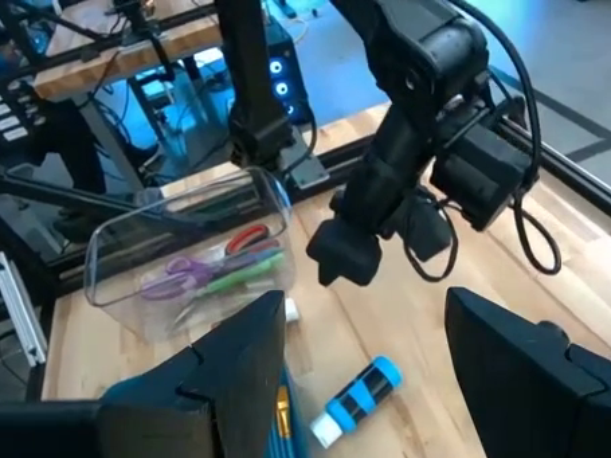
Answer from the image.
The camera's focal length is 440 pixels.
Depth to the blue paint bottle at [352, 404], please. (Unit: centimetres)
40.9 cm.
Can you estimate how wide the blue paint bottle at [352, 404] actually is (centimetres)?
3.2 cm.
Estimate the physical length of the blue paint bottle at [352, 404] from the picture. (Unit: centimetres)
9.8 cm.
